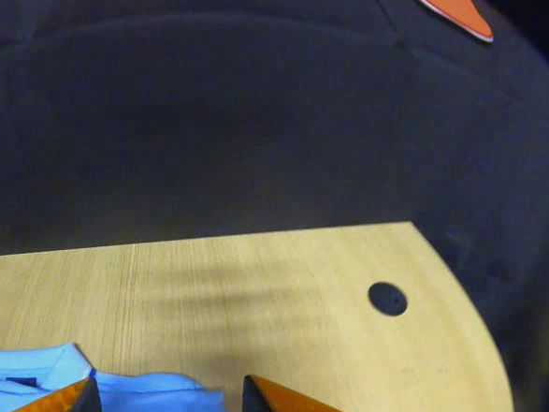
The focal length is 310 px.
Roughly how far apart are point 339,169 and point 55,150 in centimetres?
27.7

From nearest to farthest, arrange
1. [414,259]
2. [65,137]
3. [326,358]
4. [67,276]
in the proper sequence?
[65,137] < [326,358] < [67,276] < [414,259]

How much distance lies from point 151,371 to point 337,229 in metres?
0.30

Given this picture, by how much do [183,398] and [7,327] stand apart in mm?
211

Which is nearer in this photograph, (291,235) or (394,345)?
(394,345)

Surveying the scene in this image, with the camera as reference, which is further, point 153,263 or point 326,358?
point 153,263

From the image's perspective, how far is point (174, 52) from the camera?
0.19 m

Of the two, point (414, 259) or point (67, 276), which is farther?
point (414, 259)

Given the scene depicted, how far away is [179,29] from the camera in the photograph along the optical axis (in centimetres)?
18.2

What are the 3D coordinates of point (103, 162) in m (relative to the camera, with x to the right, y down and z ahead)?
(-0.150, -0.050, 0.239)

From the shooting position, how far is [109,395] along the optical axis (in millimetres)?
163

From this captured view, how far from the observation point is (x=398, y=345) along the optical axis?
0.836ft

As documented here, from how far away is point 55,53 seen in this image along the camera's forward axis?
15.9 centimetres

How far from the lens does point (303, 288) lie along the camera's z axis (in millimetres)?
308

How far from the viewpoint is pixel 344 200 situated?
351 mm

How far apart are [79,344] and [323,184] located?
1.006 feet

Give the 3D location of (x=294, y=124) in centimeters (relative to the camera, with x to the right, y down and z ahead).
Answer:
(2.2, -8.3, 26.4)

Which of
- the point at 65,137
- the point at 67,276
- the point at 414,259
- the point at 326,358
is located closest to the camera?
the point at 65,137

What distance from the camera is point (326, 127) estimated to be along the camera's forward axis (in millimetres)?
274

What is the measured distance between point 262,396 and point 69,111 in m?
0.27

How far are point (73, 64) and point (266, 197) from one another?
0.23 meters

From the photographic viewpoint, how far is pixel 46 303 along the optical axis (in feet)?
0.76

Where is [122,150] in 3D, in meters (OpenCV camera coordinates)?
(-0.129, -0.061, 0.238)
